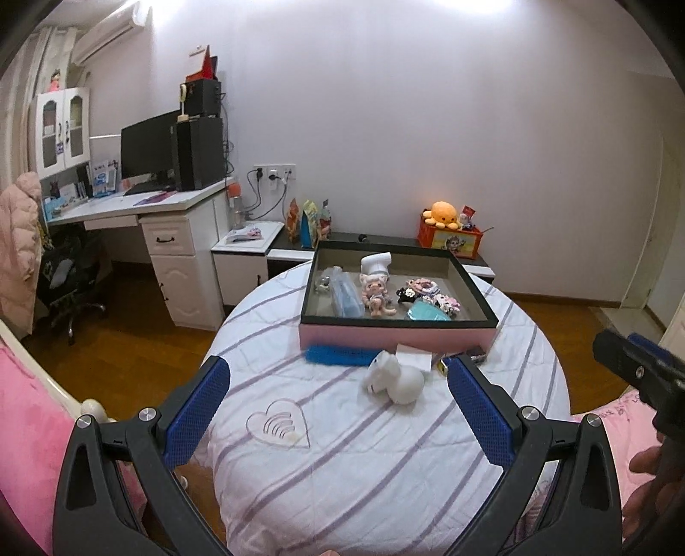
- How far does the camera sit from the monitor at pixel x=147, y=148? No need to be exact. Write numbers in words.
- one hundred twelve centimetres
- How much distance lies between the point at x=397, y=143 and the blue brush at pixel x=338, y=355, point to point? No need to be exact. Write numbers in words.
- one hundred twenty-nine centimetres
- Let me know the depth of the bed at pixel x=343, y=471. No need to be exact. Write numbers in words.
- twenty-one centimetres
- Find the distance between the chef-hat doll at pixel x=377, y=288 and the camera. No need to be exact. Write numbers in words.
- forty centimetres
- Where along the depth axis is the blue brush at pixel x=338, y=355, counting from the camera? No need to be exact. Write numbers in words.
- thirty-three centimetres
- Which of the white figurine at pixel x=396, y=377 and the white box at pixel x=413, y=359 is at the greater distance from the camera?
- the white box
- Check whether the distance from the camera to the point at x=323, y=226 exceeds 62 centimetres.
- yes
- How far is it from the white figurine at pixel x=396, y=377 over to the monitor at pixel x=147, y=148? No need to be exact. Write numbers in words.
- one hundred seventy-one centimetres
